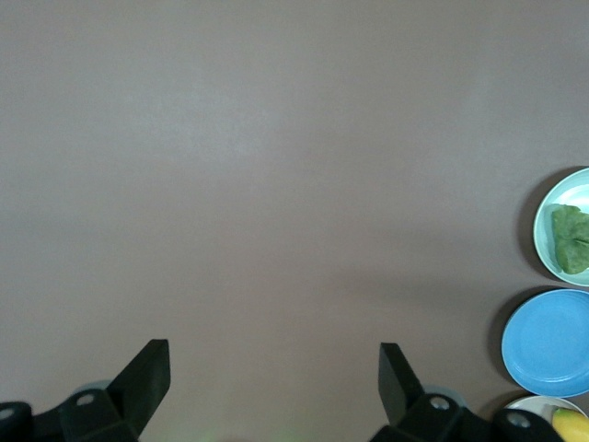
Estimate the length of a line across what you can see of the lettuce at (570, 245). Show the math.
Physical size ≈ 11.1 cm
Edges: (570, 206), (570, 273)
Size in pixels = 273 - 206 = 67 px
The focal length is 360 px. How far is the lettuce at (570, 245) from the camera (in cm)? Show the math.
Distance = focal length · physical size / size in pixels = 360 · 11.1 / 67 = 59.6 cm
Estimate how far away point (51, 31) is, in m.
0.59
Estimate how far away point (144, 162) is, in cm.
61.8
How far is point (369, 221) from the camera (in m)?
0.61
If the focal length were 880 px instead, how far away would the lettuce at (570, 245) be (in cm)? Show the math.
Distance = focal length · physical size / size in pixels = 880 · 11.1 / 67 = 145.8 cm
